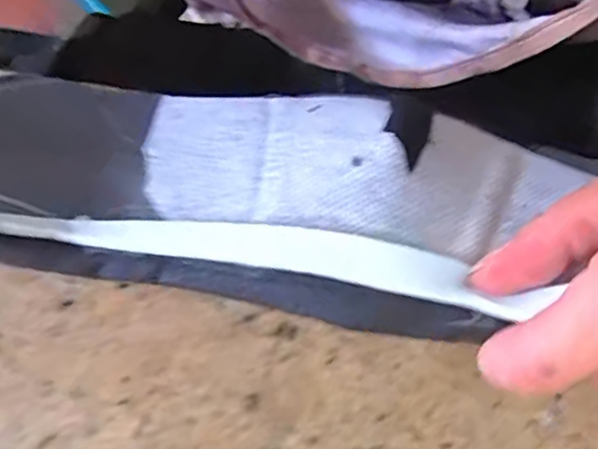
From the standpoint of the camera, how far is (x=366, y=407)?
167mm

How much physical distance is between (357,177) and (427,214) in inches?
0.89

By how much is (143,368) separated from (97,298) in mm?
26

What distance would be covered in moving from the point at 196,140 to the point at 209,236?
39 mm

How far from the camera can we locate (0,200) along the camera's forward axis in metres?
0.19

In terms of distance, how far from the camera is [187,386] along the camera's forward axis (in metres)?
0.17

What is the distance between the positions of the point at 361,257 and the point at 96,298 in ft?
0.26

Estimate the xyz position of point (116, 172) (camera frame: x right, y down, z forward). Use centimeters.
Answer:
(-5.5, -1.7, 20.4)

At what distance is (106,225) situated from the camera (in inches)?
7.36

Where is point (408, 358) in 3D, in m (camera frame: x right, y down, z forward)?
(0.031, 0.037, 0.172)

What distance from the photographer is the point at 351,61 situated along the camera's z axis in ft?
0.88

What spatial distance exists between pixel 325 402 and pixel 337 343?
0.02 meters

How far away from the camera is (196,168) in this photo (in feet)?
0.65

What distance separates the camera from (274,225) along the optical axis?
0.586ft

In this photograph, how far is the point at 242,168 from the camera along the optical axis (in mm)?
192

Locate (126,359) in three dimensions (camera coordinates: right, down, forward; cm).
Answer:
(-4.6, 3.7, 18.1)

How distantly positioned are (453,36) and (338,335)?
130 millimetres

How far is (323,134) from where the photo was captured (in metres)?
0.19
